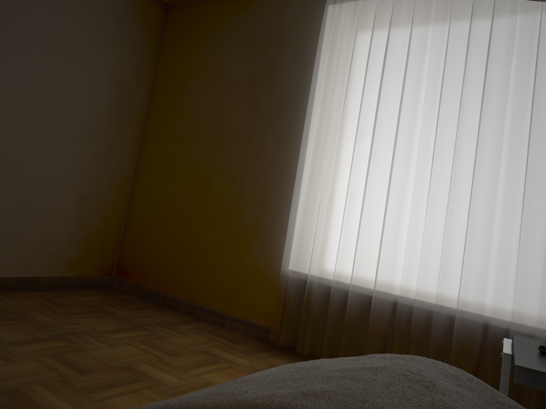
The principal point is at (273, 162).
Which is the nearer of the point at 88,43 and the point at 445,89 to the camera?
the point at 445,89

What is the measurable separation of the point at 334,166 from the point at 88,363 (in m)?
1.62

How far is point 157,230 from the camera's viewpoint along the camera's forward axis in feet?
12.2

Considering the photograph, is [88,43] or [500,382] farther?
[88,43]

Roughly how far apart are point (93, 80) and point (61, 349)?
2102 millimetres

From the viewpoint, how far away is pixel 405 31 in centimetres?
271

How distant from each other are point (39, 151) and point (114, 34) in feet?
3.64

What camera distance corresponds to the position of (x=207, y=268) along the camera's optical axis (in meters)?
3.34

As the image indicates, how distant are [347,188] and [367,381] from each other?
6.31 feet

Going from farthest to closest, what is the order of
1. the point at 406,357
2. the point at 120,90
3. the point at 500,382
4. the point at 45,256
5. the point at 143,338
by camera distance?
the point at 120,90 → the point at 45,256 → the point at 143,338 → the point at 500,382 → the point at 406,357

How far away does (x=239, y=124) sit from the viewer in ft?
11.2

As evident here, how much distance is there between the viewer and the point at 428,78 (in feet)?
8.45

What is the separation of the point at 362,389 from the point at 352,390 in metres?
0.02

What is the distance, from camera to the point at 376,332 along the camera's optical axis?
2.46m

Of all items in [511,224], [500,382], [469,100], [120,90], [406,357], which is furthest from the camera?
[120,90]

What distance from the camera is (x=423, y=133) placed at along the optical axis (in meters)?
2.53

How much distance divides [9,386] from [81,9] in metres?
2.70

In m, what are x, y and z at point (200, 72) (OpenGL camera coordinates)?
(-0.58, 0.72, -3.76)

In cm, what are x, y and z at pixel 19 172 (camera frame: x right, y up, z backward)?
(-174, -7, -324)

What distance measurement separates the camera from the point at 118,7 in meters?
3.80

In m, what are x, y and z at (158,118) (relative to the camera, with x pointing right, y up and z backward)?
(-0.97, 0.37, -3.96)

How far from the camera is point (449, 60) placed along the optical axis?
99.5 inches

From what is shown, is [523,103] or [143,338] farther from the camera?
[143,338]
